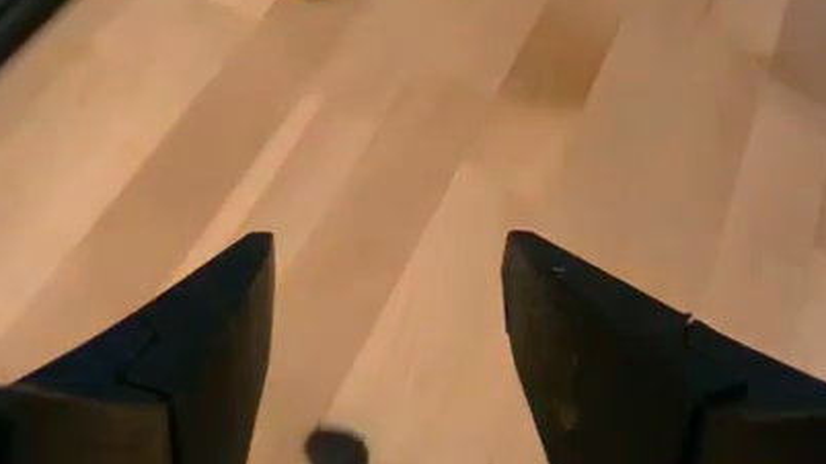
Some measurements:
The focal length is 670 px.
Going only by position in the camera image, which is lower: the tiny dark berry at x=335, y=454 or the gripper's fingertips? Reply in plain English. In the camera image, the tiny dark berry at x=335, y=454 appears lower than the gripper's fingertips.
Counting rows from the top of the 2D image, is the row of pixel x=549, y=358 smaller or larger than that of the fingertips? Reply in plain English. The row number is larger for pixel x=549, y=358.
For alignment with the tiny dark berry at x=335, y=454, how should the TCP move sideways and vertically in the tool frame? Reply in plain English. That's 0.6 centimeters to the left and 16.5 centimeters down.
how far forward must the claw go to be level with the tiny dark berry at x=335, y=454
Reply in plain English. 12.6 centimeters more.
